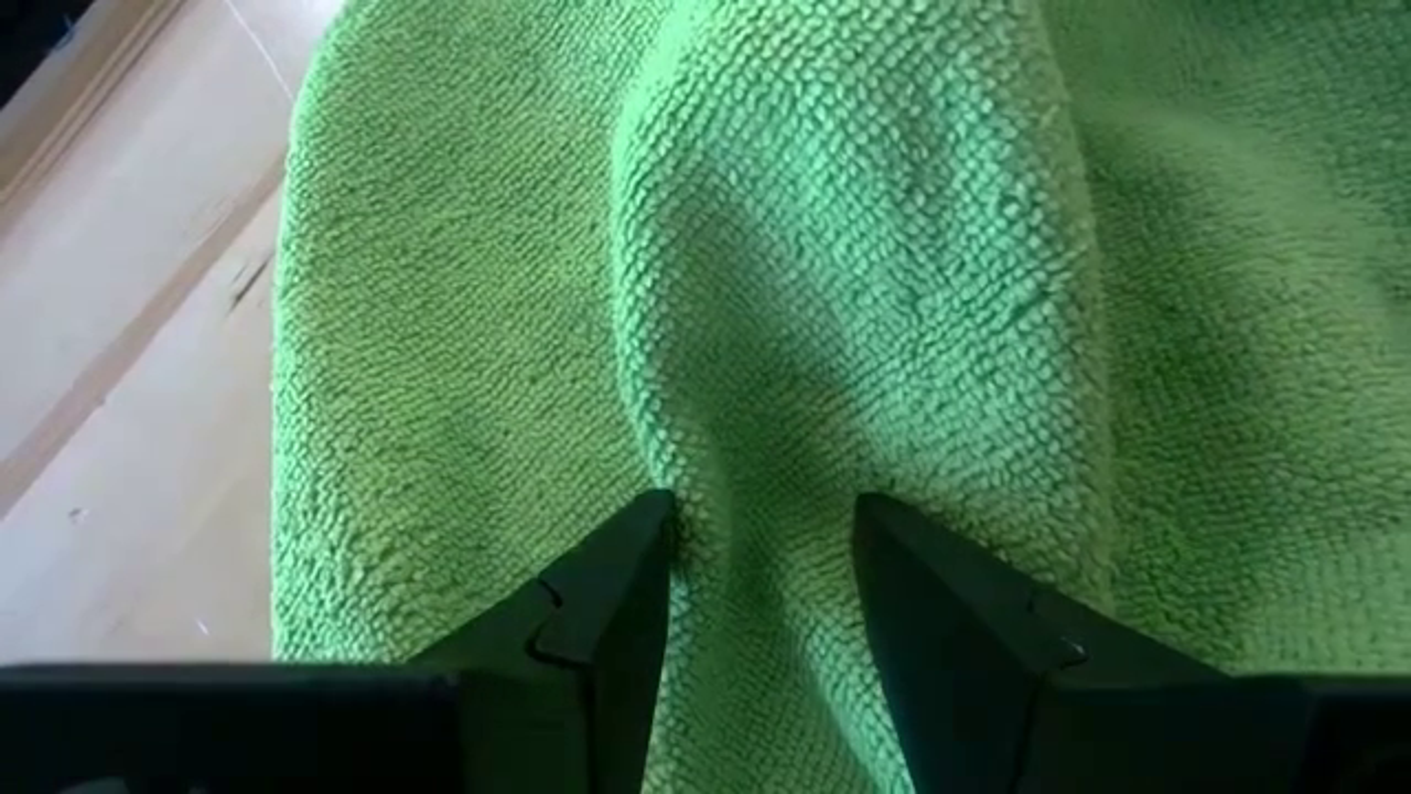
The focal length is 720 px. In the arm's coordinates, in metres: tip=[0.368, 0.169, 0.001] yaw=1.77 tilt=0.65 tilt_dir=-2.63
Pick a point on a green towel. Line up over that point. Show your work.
Green towel: pixel (838, 263)
Spot straight below the gripper: (783, 533)
Gap right in the image ≈ 0.012 m
Gap up in the image ≈ 0.039 m
Image right, in the arm's axes = (cos(yaw), sin(yaw)) = (cos(1.77), sin(1.77)) = (-0.198, 0.980)
Image up, in the arm's axes = (-sin(yaw), cos(yaw)) = (-0.980, -0.198)
Move = gap right × image right + gap up × image up = 0.012 × (-0.198, 0.980) + 0.039 × (-0.980, -0.198) = (-0.041, 0.004) m
Goal = tip + move = (0.368, 0.169) + (-0.041, 0.004) = (0.327, 0.173) m
Length of the move = √((-0.041)² + 0.004²) = 0.041 m
Lined up already (within 0.02 m)? 0.041 ≥ 0.02, so no
